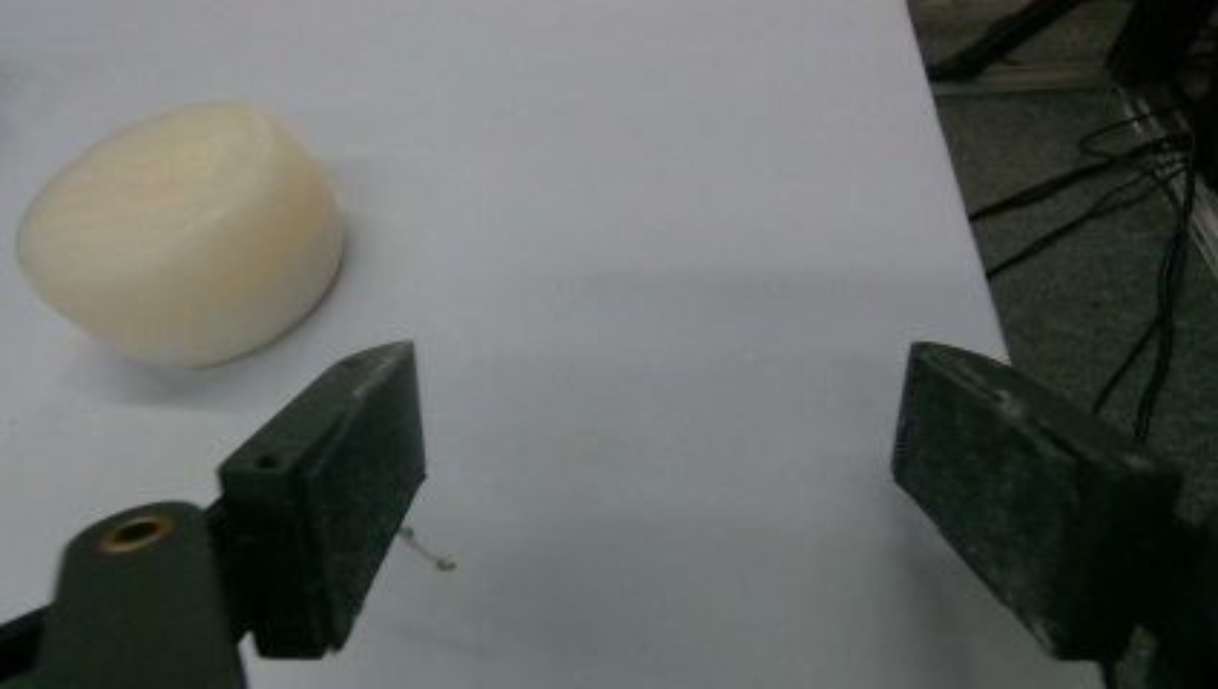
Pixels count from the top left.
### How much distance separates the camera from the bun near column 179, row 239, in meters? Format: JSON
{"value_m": 0.130}

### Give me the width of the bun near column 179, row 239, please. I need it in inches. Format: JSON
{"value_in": 2.4}

